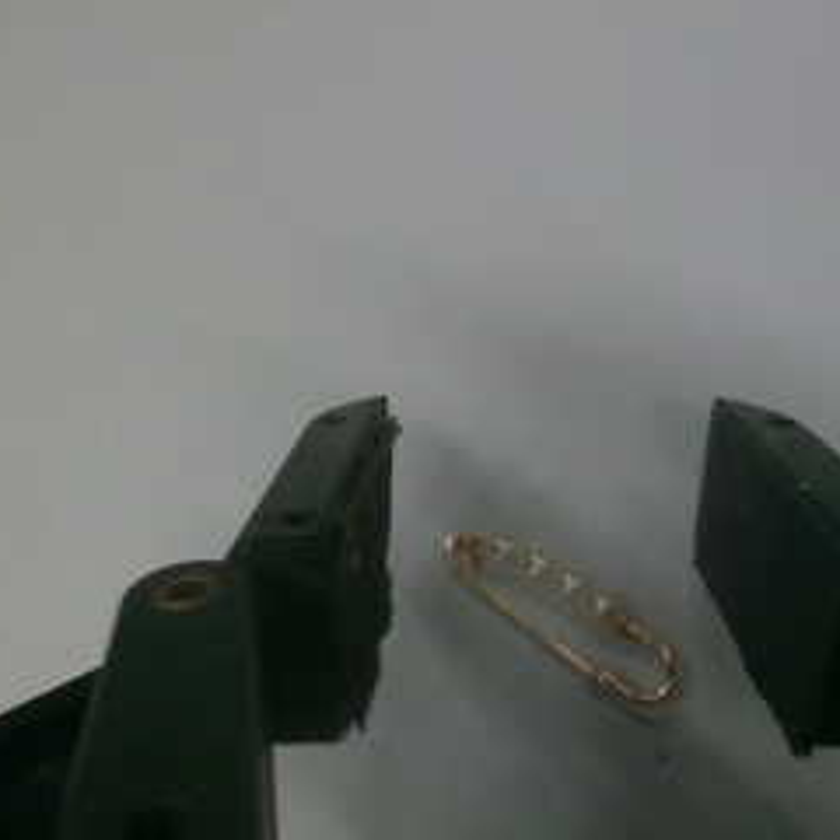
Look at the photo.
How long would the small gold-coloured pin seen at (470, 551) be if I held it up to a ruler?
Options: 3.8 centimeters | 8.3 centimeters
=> 3.8 centimeters
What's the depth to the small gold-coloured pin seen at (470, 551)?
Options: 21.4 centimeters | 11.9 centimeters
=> 11.9 centimeters
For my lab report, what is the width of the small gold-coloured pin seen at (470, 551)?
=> 1.1 centimeters
